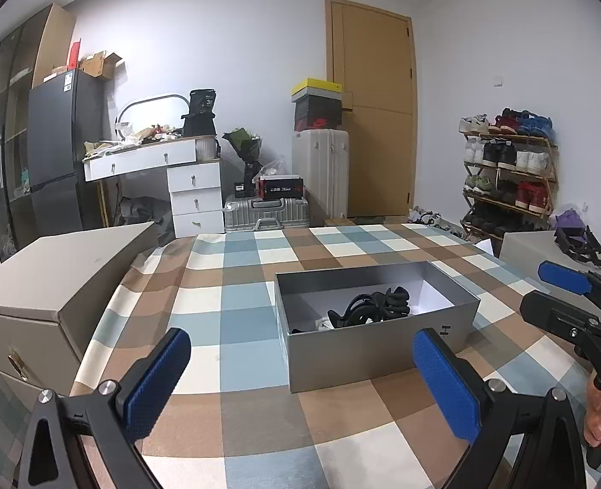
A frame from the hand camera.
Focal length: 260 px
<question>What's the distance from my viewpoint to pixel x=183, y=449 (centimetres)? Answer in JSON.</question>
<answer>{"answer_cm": 12.9}</answer>
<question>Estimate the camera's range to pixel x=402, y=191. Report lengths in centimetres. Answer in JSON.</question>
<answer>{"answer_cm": 236.7}</answer>
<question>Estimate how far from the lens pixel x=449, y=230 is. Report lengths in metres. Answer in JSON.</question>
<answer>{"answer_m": 1.788}</answer>
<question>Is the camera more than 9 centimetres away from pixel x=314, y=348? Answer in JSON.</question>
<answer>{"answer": true}</answer>
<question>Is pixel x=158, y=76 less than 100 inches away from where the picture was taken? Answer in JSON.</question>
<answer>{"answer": true}</answer>
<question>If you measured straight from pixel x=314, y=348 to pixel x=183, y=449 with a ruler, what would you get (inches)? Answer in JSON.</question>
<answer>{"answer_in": 5.0}</answer>
